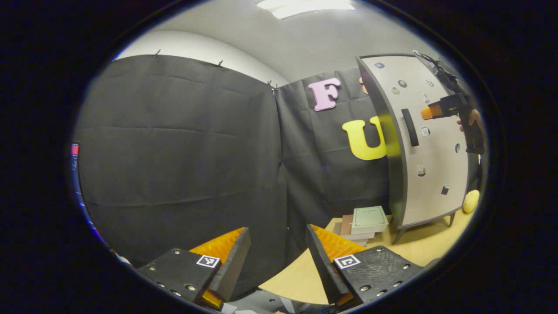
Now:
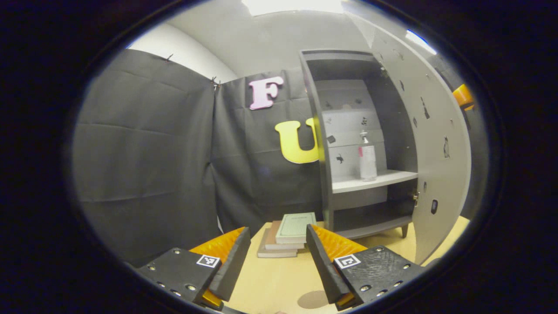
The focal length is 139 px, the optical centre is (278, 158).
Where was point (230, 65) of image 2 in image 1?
[278, 70]
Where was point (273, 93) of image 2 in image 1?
[334, 94]
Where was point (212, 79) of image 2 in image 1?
[268, 83]
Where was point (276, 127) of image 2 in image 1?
[343, 126]
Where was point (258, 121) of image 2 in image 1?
[325, 121]
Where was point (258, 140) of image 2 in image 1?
[328, 139]
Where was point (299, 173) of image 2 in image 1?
[368, 169]
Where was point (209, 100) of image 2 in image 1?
[271, 104]
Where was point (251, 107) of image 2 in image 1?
[315, 108]
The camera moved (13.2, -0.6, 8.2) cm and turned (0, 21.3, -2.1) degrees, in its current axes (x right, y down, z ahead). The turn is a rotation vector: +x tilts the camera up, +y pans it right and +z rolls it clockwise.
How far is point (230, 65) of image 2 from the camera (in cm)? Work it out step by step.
Match in image 1: (278, 70)
Lens distortion: too large to triangulate
Depth by eye ~ 201.5 cm
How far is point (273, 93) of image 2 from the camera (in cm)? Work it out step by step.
Match in image 1: (334, 94)
Lens distortion: too large to triangulate
Depth by eye ~ 98.8 cm
